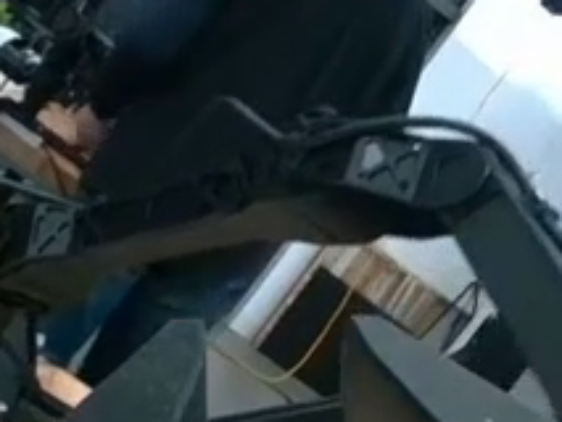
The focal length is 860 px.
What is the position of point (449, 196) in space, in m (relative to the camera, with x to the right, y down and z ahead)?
(0.082, -0.007, 0.430)

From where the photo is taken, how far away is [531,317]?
0.385 metres

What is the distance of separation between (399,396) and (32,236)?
0.560 metres

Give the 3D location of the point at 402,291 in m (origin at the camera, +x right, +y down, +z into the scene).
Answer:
(0.709, 0.478, 5.163)

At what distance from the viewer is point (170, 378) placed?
0.084 metres

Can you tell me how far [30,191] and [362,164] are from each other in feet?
0.935

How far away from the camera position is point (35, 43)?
6.139ft

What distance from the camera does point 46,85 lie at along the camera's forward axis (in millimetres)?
1887

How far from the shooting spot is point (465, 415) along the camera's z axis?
7.8 centimetres

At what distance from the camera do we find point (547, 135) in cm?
476.0

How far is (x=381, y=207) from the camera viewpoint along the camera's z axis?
0.459m

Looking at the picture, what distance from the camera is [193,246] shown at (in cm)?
54.7

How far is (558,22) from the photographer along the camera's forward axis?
4762 millimetres

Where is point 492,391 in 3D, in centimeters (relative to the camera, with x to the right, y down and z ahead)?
(2.0, 1.8, 8.5)
